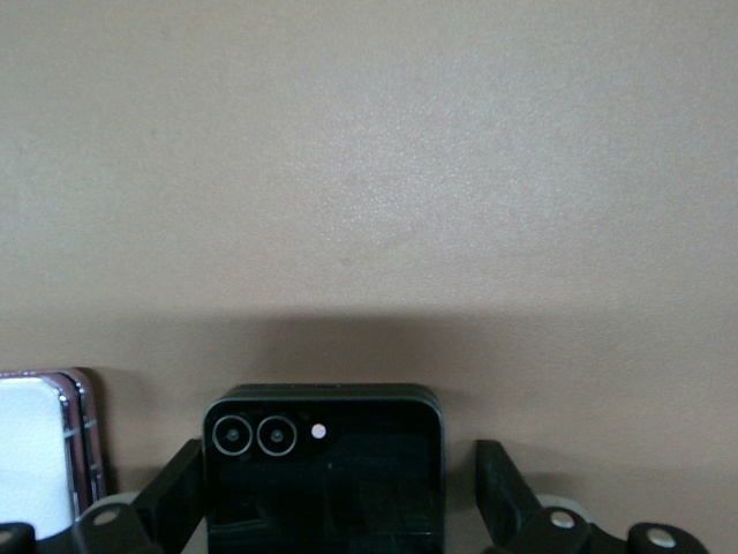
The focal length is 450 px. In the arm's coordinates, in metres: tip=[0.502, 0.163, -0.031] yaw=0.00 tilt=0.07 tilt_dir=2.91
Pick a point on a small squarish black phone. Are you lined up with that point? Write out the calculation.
Small squarish black phone: at (324, 468)
Spot straight below the gripper: (344, 451)
Error right in the picture ≈ 0.000 m
Error up in the picture ≈ 0.013 m (measured parallel to the ground, though from here the point appears below the landing spot)
Picture right, in the arm's axes = (cos(yaw), sin(yaw)) = (cos(0.00), sin(0.00)) = (1.000, 0.000)
Picture up, in the arm's axes = (-sin(yaw), cos(yaw)) = (0.000, 1.000)
Move = error right × picture right + error up × picture up = 0.000 × (1.000, 0.000) + 0.013 × (0.000, 1.000) = (0.000, 0.013) m
New position = tip + move = (0.502, 0.163) + (0.000, 0.013) = (0.502, 0.176) m
Length of the move = √(0.000² + 0.013²) = 0.013 m
Lined up (within 0.02 m)? 0.013 < 0.02, so yes
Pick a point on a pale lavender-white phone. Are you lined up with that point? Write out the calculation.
Pale lavender-white phone: at (40, 444)
Spot straight below the gripper: (344, 451)
Error right in the picture ≈ -0.085 m
Error up in the picture ≈ 0.019 m
Picture right, in the arm's axes = (cos(yaw), sin(yaw)) = (cos(0.00), sin(0.00)) = (1.000, 0.000)
Picture up, in the arm's axes = (-sin(yaw), cos(yaw)) = (0.000, 1.000)
Move = error right × picture right + error up × picture up = -0.085 × (1.000, 0.000) + 0.019 × (0.000, 1.000) = (-0.085, 0.019) m
New position = tip + move = (0.502, 0.163) + (-0.085, 0.019) = (0.417, 0.182) m
Length of the move = √((-0.085)² + 0.019²) = 0.087 m
Lined up (within 0.02 m)? 0.087 ≥ 0.02, so no
